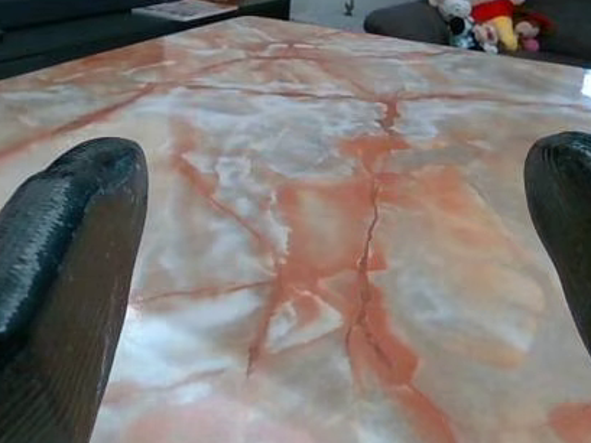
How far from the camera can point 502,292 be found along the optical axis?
295 millimetres

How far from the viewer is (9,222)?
0.07 metres

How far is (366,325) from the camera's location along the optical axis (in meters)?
0.27

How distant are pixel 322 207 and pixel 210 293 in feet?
0.35

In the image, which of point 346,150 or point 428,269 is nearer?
point 428,269

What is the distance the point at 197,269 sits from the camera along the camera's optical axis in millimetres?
291

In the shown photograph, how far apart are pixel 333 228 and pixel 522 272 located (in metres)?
0.10

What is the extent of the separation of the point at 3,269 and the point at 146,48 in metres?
0.66

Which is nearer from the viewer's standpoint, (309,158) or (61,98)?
(309,158)

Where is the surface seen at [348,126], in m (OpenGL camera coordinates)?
(0.044, 0.079, -0.483)

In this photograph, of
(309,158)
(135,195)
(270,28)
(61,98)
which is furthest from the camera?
(270,28)

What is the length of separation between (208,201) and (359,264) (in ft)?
0.34

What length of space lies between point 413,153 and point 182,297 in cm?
23.7

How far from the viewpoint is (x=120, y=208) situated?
0.08m

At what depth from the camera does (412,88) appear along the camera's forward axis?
59.4 centimetres

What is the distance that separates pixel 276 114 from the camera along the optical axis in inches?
19.47

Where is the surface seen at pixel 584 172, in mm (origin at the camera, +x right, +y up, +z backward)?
(42, 7, -87)

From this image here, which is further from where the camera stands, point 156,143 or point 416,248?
point 156,143

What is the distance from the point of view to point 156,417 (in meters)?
0.21

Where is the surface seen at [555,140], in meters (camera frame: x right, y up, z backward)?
(0.042, 0.013, -0.096)

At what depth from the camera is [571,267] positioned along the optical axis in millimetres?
93

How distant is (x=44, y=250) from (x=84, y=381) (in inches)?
0.82

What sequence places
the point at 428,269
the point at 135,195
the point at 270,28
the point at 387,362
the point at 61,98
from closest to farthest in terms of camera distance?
the point at 135,195, the point at 387,362, the point at 428,269, the point at 61,98, the point at 270,28
